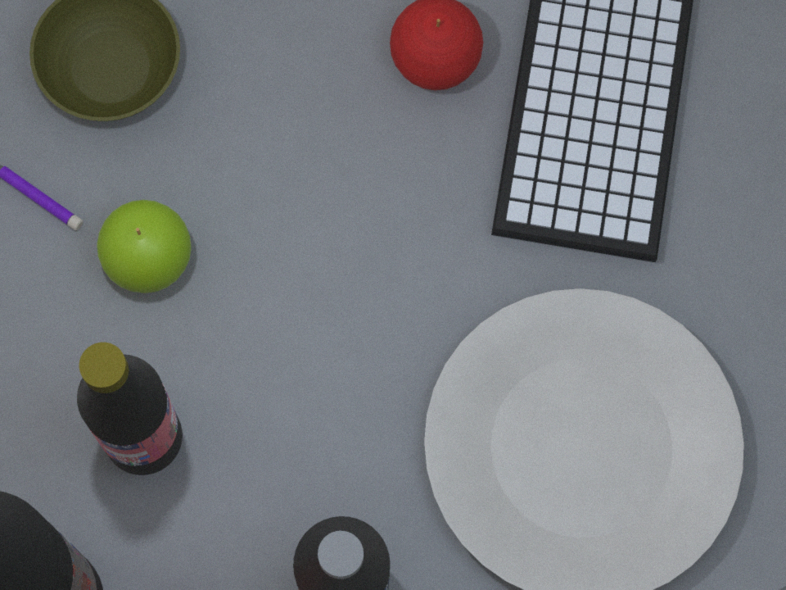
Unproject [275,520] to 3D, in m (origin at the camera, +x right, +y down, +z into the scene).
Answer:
(-0.088, 0.170, 1.430)

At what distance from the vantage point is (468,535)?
140.9 cm

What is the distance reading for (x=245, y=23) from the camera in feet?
5.048

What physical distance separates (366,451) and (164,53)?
14.02 inches

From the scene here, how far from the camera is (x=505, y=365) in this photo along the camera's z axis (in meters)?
1.455

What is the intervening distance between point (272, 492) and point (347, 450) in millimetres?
65

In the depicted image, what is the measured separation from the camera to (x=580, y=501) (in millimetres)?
1433

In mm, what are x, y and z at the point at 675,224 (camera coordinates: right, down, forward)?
(222, -55, 1497)

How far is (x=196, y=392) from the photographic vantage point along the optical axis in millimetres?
1455

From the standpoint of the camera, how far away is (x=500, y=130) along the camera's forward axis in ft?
4.975

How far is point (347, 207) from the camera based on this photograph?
4.913 feet

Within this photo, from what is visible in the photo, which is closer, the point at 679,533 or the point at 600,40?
the point at 679,533

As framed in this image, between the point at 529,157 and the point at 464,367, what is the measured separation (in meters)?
0.177

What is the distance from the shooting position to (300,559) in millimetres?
1290

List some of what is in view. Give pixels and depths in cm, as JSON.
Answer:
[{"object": "bowl", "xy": [104, 56], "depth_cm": 152.5}, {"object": "plate", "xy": [584, 443], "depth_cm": 144.5}]

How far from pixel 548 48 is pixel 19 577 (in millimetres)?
623

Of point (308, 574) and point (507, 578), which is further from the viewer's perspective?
point (507, 578)
